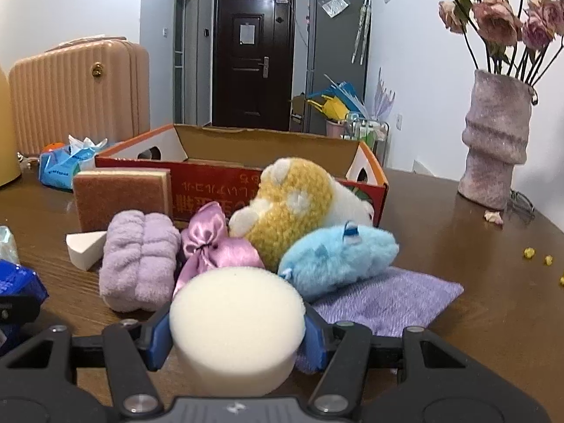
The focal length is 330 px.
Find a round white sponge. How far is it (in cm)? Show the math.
Position in the image: (237, 321)
Edges: (171, 333), (304, 330)
Span in pixels = sqrt((304 - 171)**2 + (333 - 330)**2) = 133 px
Real span ~ 4.9 cm
Distance = focal length * real span / span in pixels = 330 * 4.9 / 133 = 12.2 cm
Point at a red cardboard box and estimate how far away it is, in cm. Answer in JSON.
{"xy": [235, 154], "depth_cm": 54.6}
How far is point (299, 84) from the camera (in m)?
4.24
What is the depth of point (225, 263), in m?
0.22
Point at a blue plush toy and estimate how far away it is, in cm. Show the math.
Position in the image: (327, 260)
Edges: (325, 228), (348, 284)
Span in pixels = sqrt((348 - 325)**2 + (284 - 228)**2) = 61 px
Real span ~ 3.9 cm
Distance = focal length * real span / span in pixels = 330 * 3.9 / 61 = 21.1 cm
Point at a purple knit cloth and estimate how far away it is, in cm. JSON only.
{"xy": [397, 299], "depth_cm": 18.7}
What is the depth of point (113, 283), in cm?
21.0
